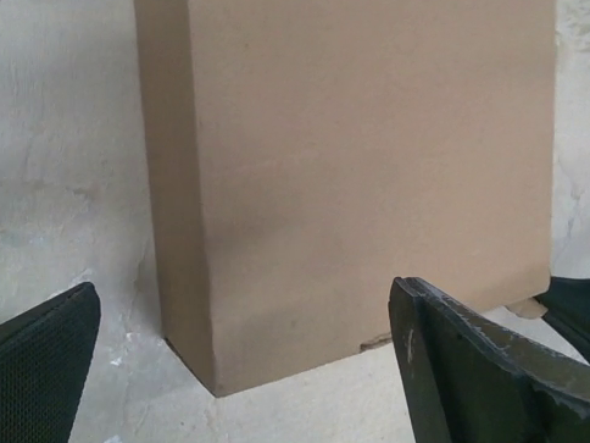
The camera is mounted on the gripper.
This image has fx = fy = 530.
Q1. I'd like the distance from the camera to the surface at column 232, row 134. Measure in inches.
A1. Its depth is about 6.5 in.

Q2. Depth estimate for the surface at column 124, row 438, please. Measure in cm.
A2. I'd estimate 22.6 cm.

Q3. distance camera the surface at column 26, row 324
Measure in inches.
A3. 4.1 in or so.

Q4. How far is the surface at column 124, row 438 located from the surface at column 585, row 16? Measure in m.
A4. I get 0.385 m.

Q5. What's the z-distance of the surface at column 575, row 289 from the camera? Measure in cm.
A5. Depth: 29.1 cm.

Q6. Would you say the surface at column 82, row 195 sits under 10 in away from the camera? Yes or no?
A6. Yes.

